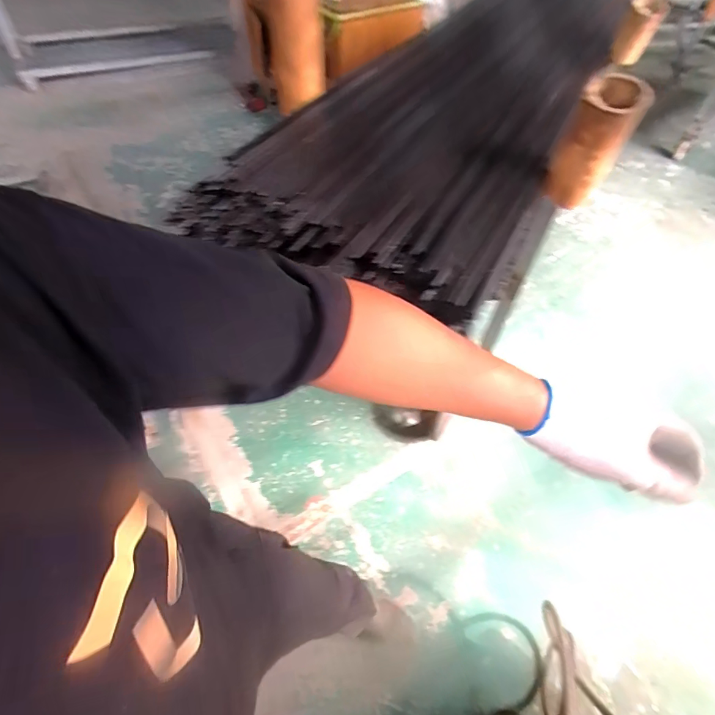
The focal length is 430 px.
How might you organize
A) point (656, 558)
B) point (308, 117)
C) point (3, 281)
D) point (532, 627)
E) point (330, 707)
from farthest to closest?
point (656, 558) → point (532, 627) → point (330, 707) → point (308, 117) → point (3, 281)

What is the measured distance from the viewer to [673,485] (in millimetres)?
354

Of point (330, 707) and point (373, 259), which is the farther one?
point (330, 707)

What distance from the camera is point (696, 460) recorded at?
1.227ft

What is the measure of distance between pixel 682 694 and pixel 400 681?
821mm

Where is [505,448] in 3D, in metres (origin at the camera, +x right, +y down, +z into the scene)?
(0.547, 0.337, 1.577)

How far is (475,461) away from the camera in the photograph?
1.557m

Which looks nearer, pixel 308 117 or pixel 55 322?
pixel 55 322

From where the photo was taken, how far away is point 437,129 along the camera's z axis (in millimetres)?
850

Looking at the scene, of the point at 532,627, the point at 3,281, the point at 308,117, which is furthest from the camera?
the point at 532,627

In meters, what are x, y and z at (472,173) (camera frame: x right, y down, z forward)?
(0.209, -0.334, 0.774)

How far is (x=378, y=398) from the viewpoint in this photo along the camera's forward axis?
15.01 inches

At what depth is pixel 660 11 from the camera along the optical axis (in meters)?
1.182

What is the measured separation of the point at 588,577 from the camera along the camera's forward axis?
138.4cm

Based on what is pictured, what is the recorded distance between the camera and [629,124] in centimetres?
67.9

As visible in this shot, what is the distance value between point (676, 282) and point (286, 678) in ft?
8.063

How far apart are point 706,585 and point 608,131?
1.512 meters

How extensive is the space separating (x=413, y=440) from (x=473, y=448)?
22.5 cm

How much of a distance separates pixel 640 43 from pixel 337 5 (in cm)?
151.3

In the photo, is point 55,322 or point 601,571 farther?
point 601,571

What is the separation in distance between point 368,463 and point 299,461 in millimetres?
260

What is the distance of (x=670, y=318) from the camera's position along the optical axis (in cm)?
209.9

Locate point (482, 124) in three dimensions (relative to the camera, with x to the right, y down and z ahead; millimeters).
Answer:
(252, -469, 858)
